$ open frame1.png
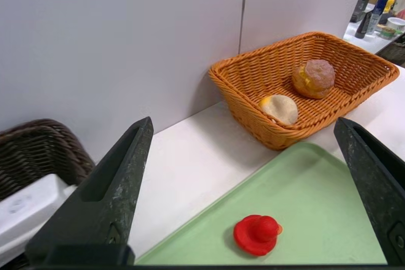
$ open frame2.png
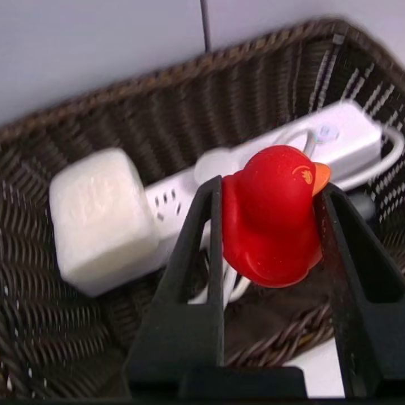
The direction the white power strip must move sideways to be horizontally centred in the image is left.
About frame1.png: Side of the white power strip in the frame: left.
